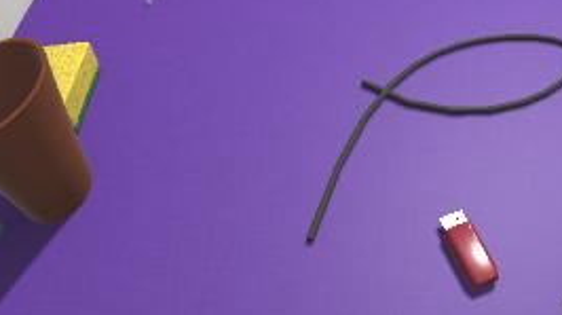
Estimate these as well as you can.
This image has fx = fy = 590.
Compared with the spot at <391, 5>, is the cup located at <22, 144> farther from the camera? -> no
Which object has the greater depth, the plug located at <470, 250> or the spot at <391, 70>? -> the spot at <391, 70>
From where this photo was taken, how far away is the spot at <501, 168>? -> 35.1 cm
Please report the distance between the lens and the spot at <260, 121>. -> 40.2 cm
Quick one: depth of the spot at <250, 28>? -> 46.3 cm
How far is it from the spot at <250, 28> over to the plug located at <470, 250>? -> 25.2 cm
